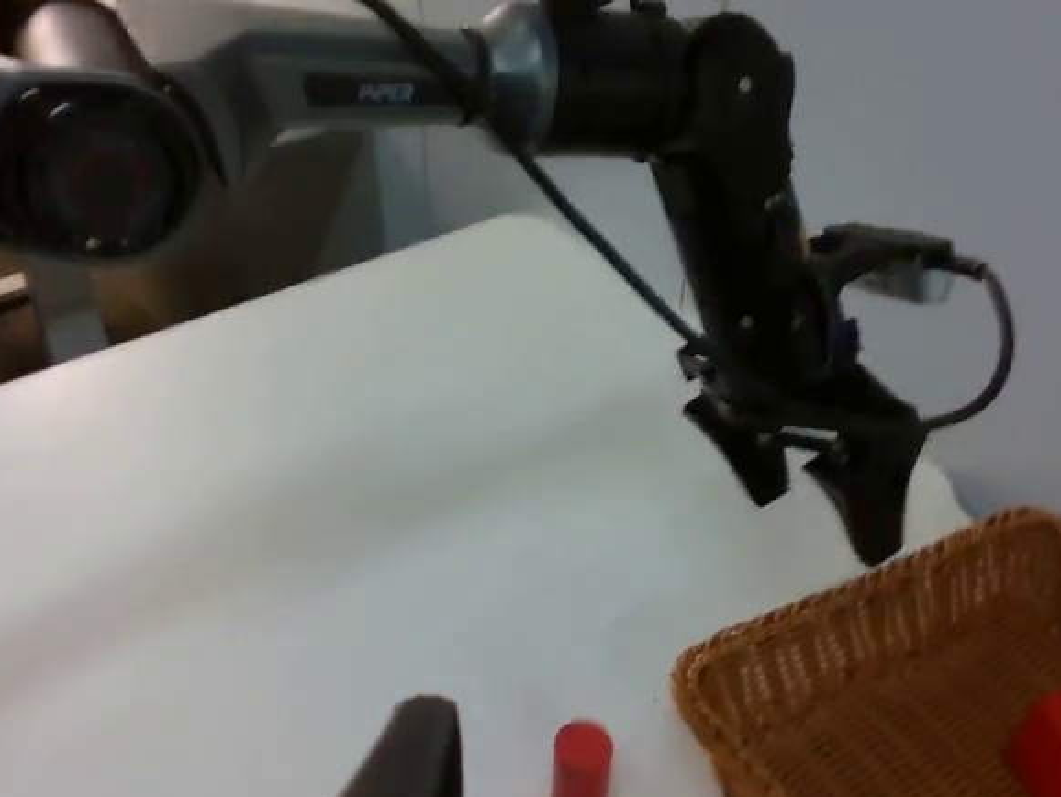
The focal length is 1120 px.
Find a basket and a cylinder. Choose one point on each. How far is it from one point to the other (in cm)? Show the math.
Basket: at (856, 711), depth ≈ 63.9 cm
Cylinder: at (582, 748), depth ≈ 55.3 cm
Offset in the image plane ≈ 16.0 cm
Depth offset = 63.9 - 55.3 = 8.6 cm
Straight-line distance = √(offset in the image plane² + depth offset²) = √(16.0² + 8.6²) = 18.2 cm
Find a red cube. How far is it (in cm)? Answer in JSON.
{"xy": [1052, 753], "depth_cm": 57.1}
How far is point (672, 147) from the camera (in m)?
0.468
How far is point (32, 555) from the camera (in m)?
0.726
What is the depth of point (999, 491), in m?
0.768
